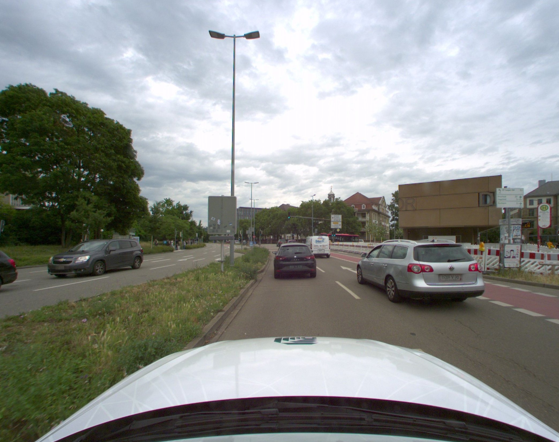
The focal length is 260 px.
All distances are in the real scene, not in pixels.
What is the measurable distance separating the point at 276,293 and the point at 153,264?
13.8 m

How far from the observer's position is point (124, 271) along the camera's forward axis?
13.0 metres

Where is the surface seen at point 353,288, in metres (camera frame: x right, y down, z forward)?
(2.26, 2.02, 7.62)

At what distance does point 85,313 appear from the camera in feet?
16.0

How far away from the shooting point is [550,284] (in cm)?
740

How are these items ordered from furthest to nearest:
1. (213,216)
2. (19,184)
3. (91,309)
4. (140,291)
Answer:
(19,184), (213,216), (140,291), (91,309)

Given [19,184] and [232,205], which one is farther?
[19,184]

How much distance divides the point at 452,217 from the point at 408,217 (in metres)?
4.13

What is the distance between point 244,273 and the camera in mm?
9491

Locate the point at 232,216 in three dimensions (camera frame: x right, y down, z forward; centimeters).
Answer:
(-198, -14, 1130)

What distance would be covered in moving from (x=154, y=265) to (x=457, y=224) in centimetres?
2710

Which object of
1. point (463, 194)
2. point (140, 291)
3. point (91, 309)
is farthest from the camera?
point (463, 194)

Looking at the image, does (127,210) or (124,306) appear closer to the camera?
(124,306)

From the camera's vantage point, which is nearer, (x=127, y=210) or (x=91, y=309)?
(x=91, y=309)

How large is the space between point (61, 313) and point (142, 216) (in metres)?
35.6

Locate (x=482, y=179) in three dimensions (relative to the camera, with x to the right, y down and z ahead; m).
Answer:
(19.55, -3.87, 24.27)

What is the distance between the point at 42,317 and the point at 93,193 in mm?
36144

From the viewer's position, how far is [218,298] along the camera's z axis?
5880 millimetres

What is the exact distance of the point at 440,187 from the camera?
2620 centimetres

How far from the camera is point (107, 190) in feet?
104

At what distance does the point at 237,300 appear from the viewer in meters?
6.43

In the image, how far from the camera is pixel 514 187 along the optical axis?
31.7ft

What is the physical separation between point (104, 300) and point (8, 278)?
5.58 m
